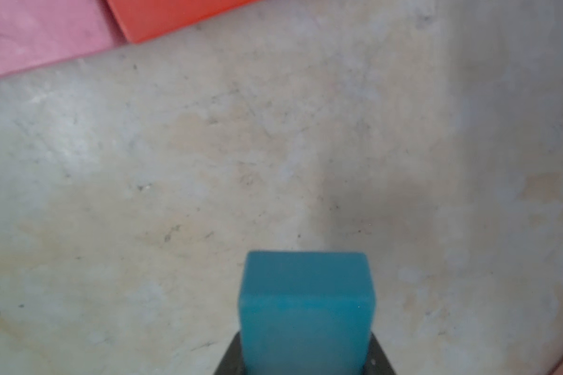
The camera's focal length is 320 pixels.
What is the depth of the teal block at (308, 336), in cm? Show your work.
True size ≈ 3.0 cm
Edge pixels: (240, 336), (369, 336)
Apparent size = 369 − 240 = 129 px
Depth = focal length × true size / apparent size = 320 × 3.0 / 129 = 7.4 cm
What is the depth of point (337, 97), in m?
0.105
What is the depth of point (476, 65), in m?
0.108
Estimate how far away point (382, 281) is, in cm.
14.0
